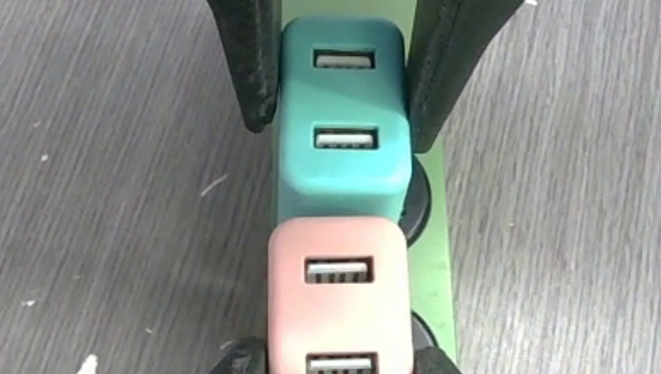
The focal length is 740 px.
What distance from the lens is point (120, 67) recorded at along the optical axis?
23.7 cm

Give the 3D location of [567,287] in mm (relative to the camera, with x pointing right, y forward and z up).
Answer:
(70, 215, -30)

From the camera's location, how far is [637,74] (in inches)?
9.77

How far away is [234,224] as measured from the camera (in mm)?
217

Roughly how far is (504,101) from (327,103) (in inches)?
4.42

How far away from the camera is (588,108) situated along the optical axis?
0.792 feet

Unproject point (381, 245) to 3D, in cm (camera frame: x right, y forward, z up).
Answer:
(0.9, 13.4, -1.1)

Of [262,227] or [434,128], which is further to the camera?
[262,227]

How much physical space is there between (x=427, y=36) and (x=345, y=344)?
0.182 feet

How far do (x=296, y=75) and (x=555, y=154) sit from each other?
0.12m

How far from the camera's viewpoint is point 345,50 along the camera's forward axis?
0.15 metres

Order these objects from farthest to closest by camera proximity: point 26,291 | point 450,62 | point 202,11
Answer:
point 202,11, point 26,291, point 450,62

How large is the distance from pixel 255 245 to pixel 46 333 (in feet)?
0.20

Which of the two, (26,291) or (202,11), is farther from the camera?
(202,11)

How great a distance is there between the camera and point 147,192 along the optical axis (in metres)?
0.22

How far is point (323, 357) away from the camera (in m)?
0.12

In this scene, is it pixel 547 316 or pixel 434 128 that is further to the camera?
pixel 547 316

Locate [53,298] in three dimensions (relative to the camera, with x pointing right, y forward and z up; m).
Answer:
(-0.077, 0.205, -0.031)

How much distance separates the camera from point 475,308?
0.691 feet

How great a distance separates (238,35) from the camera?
0.13m

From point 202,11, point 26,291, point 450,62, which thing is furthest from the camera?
point 202,11

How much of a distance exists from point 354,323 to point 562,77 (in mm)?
151
